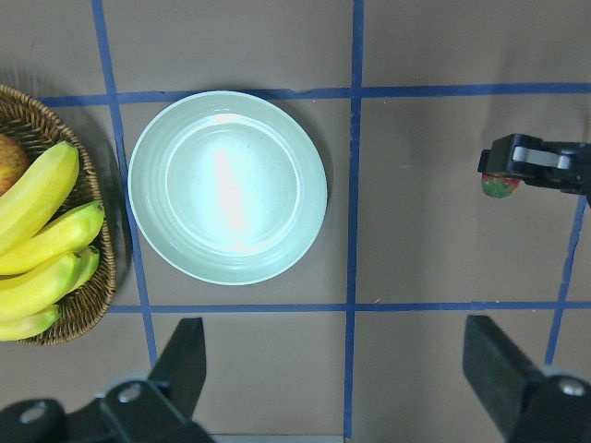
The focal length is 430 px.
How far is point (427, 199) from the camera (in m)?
0.452
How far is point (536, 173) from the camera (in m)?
0.303
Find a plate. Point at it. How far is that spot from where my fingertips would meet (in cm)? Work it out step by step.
Where the fingertips would meet: at (333, 325), depth ≈ 15.9 cm
Plate: at (226, 180), depth ≈ 44.0 cm
Ahead = object depth - fingertip depth = 44.0 - 15.9 = 28.1 cm
Right of the fingertips ≈ -8.9 cm
Down from the fingertips ≈ -7.9 cm
Total distance = √(ahead² + right² + down²) = √(28.1² + (-8.9)² + (-7.9)²) = 30.5 cm
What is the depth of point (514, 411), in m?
0.107
